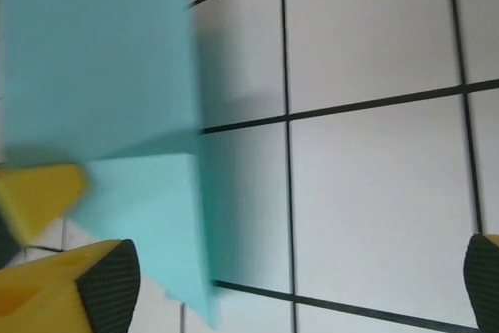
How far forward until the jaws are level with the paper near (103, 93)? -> around 142 millimetres
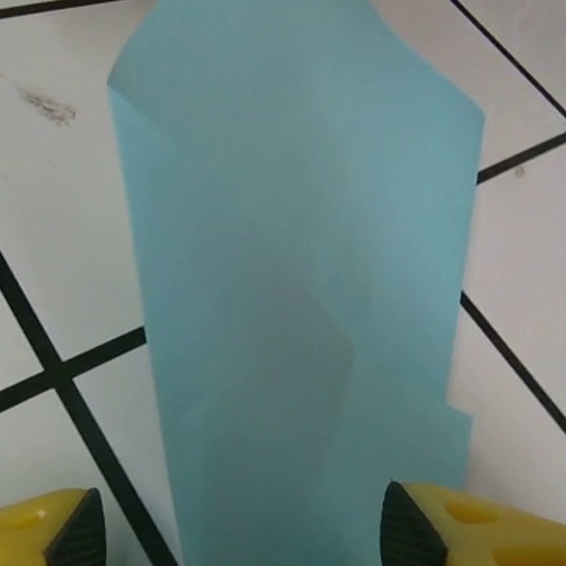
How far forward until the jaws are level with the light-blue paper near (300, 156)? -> around 99 millimetres
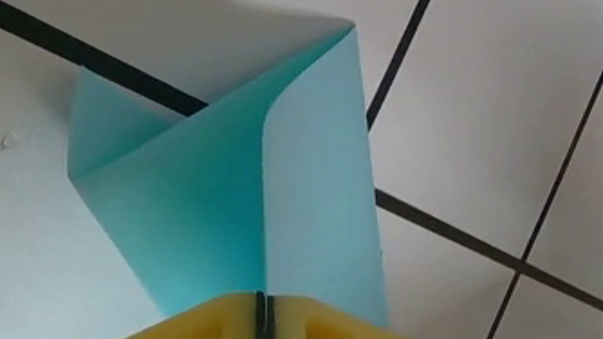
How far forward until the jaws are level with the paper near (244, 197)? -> around 42 millimetres
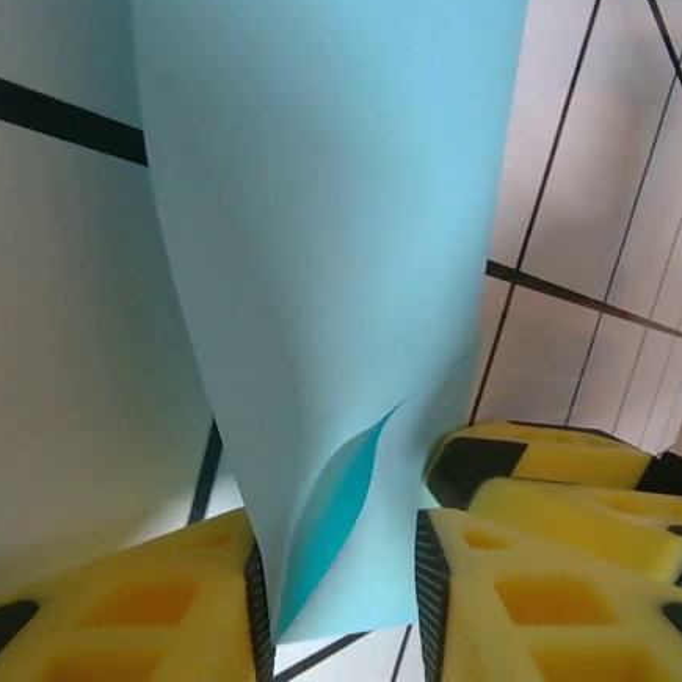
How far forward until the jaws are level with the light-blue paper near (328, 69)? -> around 30 millimetres
